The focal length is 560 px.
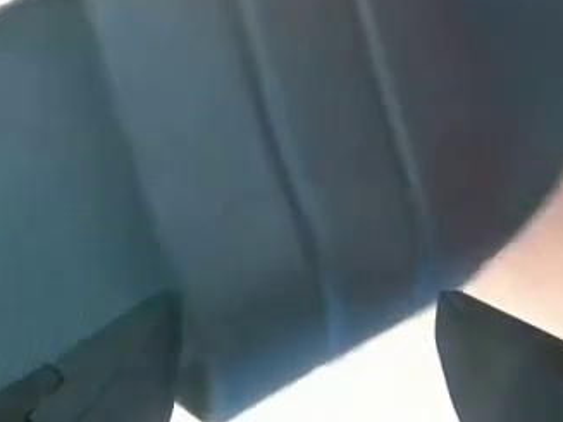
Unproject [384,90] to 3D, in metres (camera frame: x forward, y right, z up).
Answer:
(0.121, 0.022, 0.026)

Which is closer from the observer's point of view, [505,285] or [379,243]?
[379,243]

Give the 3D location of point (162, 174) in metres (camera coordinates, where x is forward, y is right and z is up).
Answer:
(0.106, -0.022, 0.007)

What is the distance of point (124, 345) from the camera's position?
0.077 meters

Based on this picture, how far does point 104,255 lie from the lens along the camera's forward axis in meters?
0.137

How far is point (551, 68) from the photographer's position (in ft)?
0.518

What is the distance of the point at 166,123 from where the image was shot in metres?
0.105

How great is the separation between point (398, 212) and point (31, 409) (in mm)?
82

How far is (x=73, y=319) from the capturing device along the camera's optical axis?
0.441 ft

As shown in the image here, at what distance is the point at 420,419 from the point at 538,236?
71mm

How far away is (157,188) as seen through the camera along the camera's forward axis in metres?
0.106

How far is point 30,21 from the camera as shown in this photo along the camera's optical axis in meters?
0.138

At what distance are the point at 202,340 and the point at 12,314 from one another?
0.185ft

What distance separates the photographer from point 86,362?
7.2cm

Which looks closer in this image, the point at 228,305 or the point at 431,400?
the point at 228,305

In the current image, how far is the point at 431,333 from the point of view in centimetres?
17.7

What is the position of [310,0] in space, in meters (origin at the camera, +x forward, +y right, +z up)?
(0.113, 0.006, 0.042)

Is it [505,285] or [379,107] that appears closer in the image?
[379,107]

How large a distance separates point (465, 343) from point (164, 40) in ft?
0.250
